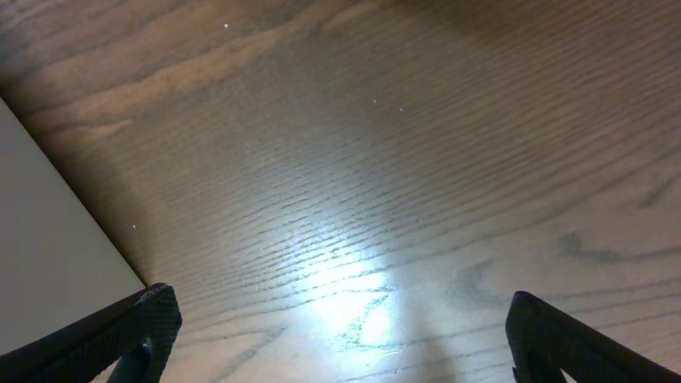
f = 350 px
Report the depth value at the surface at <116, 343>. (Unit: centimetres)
Approx. 7cm.

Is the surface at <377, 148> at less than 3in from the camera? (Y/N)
N.

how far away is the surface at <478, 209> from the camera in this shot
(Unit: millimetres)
Approx. 227mm.

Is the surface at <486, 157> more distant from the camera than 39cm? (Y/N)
N.

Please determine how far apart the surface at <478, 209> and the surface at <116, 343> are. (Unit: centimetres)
Approx. 21cm.

